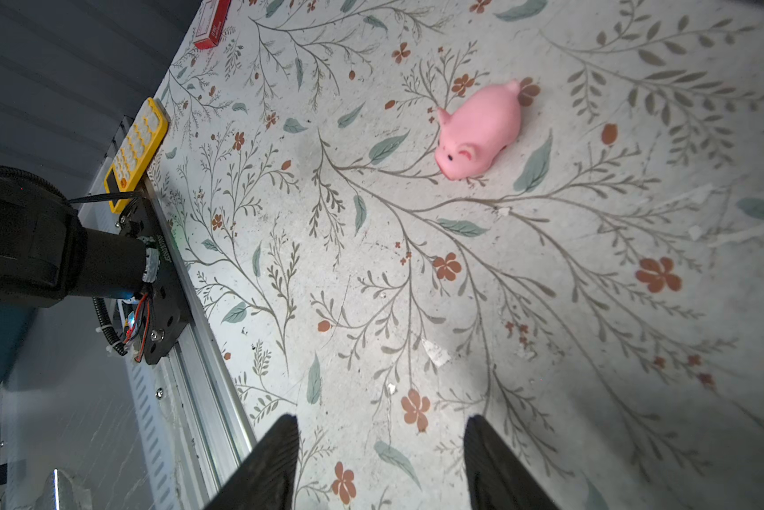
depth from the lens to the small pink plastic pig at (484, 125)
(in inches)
5.6 in

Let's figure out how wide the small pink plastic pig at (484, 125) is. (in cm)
3.0 cm

